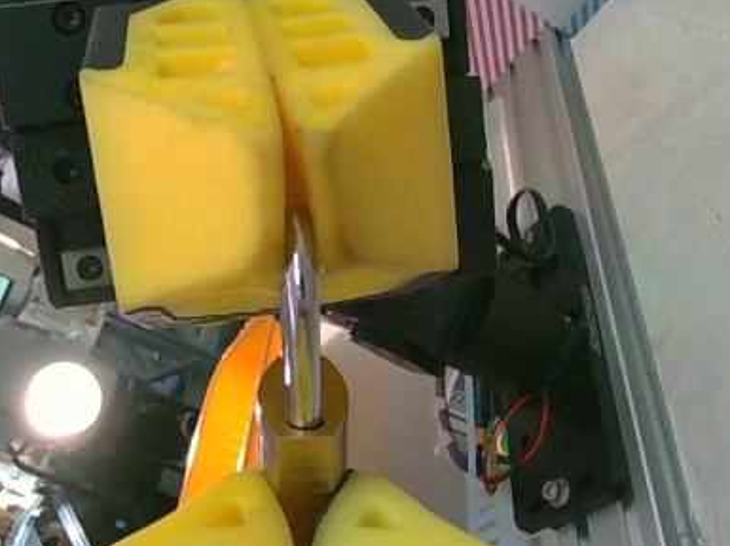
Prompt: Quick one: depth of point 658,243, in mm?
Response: ~410 mm

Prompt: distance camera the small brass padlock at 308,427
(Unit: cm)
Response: ~9 cm

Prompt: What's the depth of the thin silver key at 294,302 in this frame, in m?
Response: ~0.08 m

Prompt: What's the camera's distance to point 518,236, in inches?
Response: ~20 in

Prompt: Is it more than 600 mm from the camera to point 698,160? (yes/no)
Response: no

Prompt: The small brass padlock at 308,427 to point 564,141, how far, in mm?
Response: ~483 mm

